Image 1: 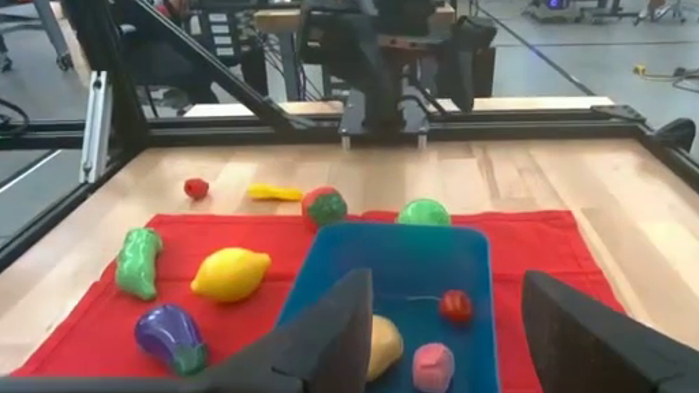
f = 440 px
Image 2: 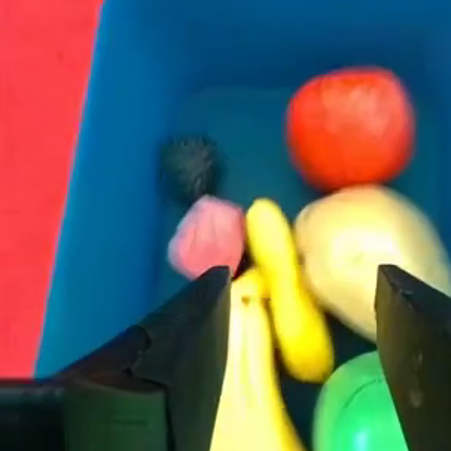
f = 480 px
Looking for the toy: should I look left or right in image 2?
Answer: Right
